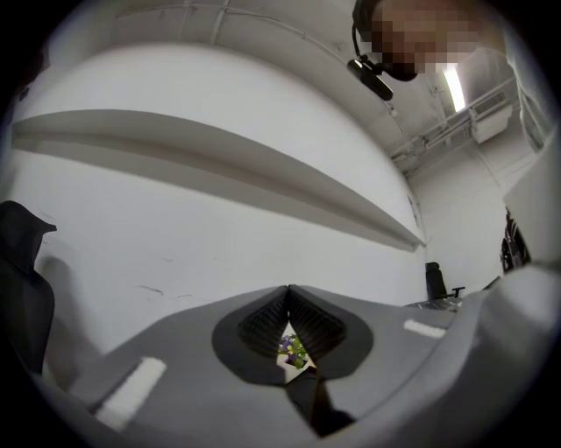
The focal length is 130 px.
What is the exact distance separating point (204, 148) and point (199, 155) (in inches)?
2.07

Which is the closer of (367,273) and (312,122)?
(312,122)

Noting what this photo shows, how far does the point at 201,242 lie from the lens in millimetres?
383

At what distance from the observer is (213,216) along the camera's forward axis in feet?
1.399

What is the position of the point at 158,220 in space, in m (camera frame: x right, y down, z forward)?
(-0.395, -0.010, 0.332)

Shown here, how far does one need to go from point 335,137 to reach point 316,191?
1.476ft

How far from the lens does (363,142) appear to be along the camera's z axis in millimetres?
1123

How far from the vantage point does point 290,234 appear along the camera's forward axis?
0.557 m

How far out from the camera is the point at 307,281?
0.525 meters

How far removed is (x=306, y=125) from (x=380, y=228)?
1.056 m

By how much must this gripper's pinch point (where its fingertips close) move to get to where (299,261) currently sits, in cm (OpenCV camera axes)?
(6.5, 10.6, 42.8)

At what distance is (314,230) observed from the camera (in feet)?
2.069

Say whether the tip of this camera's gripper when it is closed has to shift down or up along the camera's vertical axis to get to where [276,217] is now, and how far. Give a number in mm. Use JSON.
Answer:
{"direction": "up", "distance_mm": 78}

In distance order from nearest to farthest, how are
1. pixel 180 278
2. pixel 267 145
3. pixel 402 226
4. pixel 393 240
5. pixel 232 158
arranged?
1. pixel 180 278
2. pixel 267 145
3. pixel 232 158
4. pixel 402 226
5. pixel 393 240

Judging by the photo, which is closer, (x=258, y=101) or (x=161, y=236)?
(x=161, y=236)

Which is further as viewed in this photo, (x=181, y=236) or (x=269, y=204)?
(x=269, y=204)

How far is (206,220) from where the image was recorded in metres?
0.411

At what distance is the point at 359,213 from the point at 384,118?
1756mm

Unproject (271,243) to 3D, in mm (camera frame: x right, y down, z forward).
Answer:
(-41, 79, 503)

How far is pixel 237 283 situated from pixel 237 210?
0.843 feet

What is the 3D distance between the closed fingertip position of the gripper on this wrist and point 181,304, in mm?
404

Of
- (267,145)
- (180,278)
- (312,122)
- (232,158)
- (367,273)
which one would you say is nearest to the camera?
(180,278)

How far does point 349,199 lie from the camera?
26.61 inches

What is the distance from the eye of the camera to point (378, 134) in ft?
5.234

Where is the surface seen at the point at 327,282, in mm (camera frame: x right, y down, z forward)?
(215, 280, 576)

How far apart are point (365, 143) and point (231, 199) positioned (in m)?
1.500

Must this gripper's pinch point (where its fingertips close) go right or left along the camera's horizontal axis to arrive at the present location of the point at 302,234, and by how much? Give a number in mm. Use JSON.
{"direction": "right", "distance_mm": 87}
